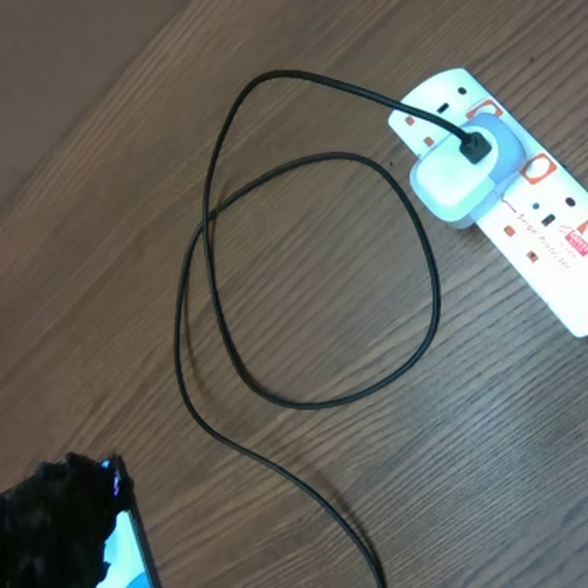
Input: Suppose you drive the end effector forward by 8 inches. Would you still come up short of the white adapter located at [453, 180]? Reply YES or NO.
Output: YES.
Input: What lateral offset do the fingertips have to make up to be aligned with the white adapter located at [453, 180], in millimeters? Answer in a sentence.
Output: The off-center distance of the white adapter located at [453, 180] from the gripper centerline is 48 millimeters right.
